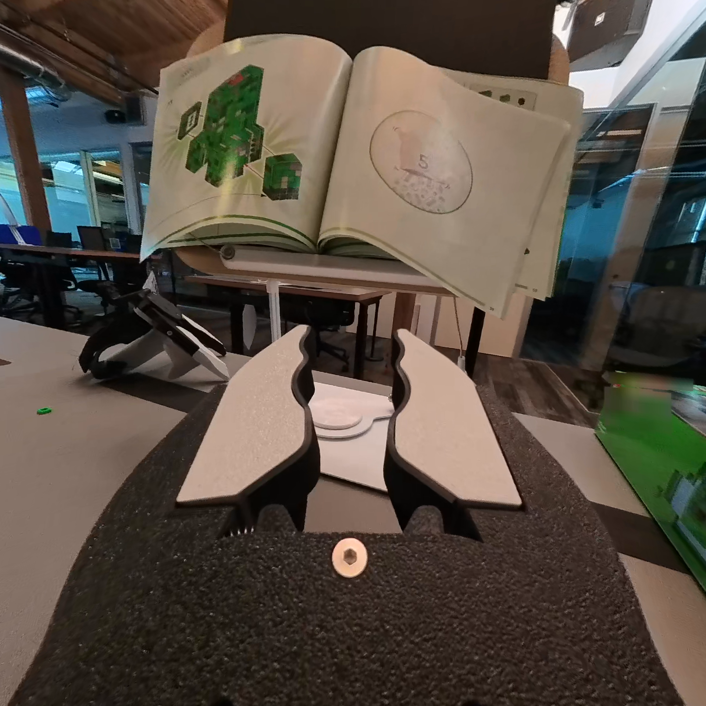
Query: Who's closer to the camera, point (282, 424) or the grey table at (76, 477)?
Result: Point (282, 424)
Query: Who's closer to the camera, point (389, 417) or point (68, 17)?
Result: Point (389, 417)
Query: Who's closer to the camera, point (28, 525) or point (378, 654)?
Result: Point (378, 654)
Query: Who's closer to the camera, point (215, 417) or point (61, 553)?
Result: Point (215, 417)
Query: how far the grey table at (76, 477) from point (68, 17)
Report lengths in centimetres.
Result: Roughly 569.6 centimetres
